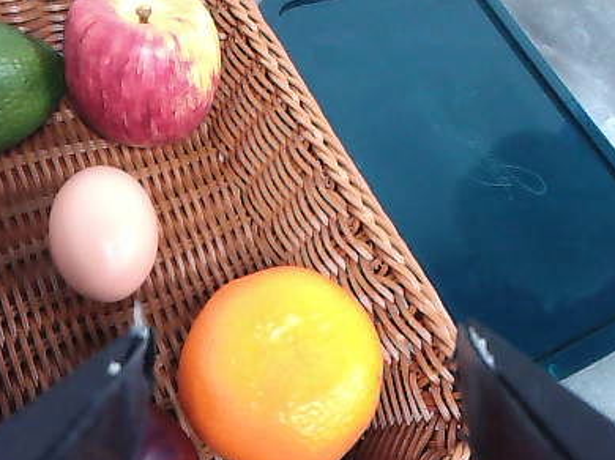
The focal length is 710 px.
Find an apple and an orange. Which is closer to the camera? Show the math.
Apple: at (142, 59), depth: about 30.3 cm
Orange: at (279, 372), depth: about 25.2 cm
Compare the depths: 25.2 < 30.3
Closer: orange
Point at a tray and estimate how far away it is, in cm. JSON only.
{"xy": [481, 159], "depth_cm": 40.9}
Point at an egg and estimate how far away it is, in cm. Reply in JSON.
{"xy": [104, 233], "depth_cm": 28.7}
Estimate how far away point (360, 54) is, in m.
0.433
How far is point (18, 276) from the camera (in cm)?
31.0
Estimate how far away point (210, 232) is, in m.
0.342
